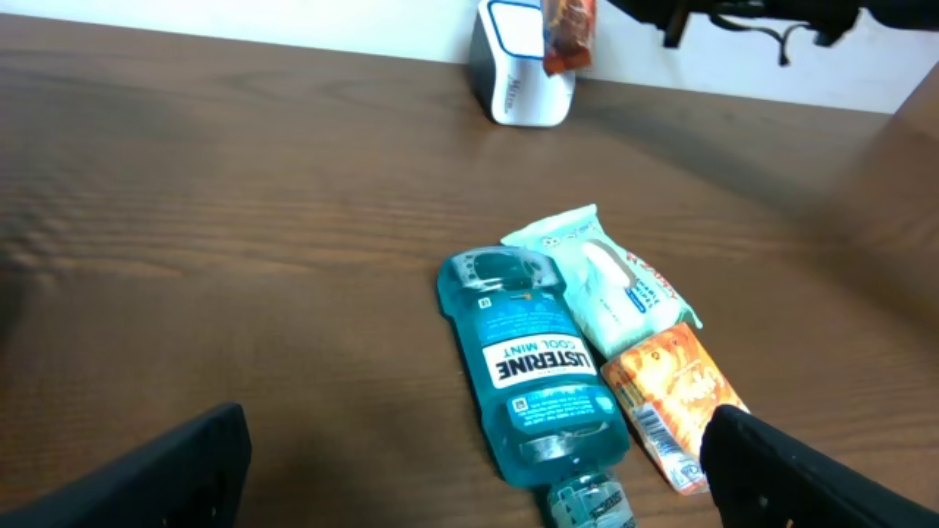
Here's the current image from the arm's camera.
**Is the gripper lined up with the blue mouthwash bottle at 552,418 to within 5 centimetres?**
Nope

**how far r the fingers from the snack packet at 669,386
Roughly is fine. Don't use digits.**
Eighteen centimetres

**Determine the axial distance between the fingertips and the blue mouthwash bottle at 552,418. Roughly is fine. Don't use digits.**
Nine centimetres

